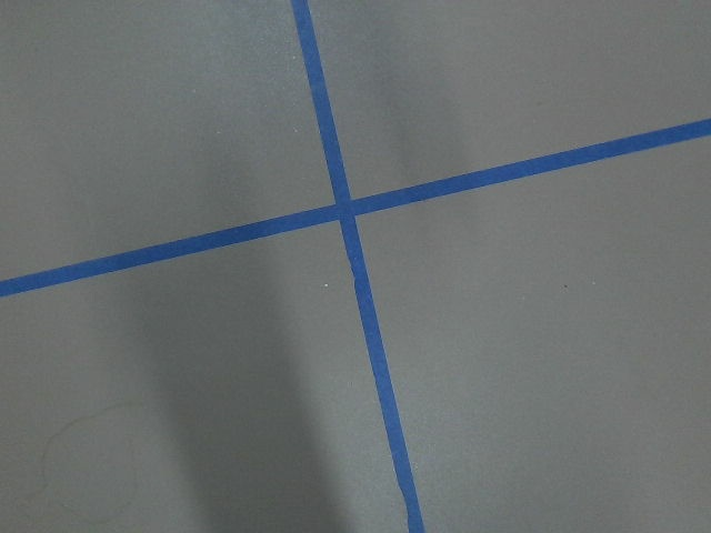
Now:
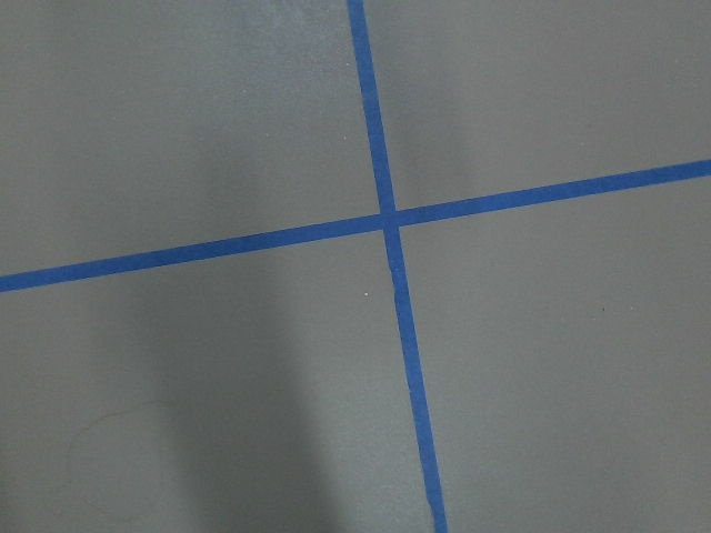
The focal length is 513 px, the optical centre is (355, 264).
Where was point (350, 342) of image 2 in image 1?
[313, 334]
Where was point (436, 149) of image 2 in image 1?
[387, 136]
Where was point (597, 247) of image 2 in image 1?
[555, 225]
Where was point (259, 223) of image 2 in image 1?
[216, 220]
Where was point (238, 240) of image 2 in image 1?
[196, 238]
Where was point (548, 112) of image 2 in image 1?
[497, 93]
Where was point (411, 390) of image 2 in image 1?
[377, 378]
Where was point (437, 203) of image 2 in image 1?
[391, 190]
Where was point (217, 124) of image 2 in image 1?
[168, 125]
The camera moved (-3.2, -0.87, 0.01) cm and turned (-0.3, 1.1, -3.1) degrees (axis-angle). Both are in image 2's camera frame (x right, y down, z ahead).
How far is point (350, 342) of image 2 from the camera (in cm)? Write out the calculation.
In image 1: (313, 334)
Lens distortion: small
Corrected for the turn = (313, 334) rotated by (0.3, -1.1, 3.1) degrees = (299, 329)
Shift in x = 299 - 350 = -51 px
Pixels from centre = 299 - 355 = -56 px
Depth = (focal length * move right - pixels from centre * move ahead) / shift = (513 * (-3.2) - (-56) * 0.01) / (-51) = (-1641.6 - (-0.56)) / (-51) = -1641.04 / (-51) = 32.2 cm
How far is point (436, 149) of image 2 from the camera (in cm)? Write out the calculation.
In image 1: (387, 136)
Lens distortion: small
Corrected for the turn = (387, 136) rotated by (0.3, -1.1, 3.1) degrees = (384, 135)
Shift in x = 384 - 436 = -52 px
Pixels from centre = 384 - 355 = 29 px
Depth = (focal length * move right - pixels from centre * move ahead) / shift = (513 * (-3.2) - 29 * 0.01) / (-52) = (-1641.6 - 0.29) / (-52) = -1641.89 / (-52) = 31.6 cm
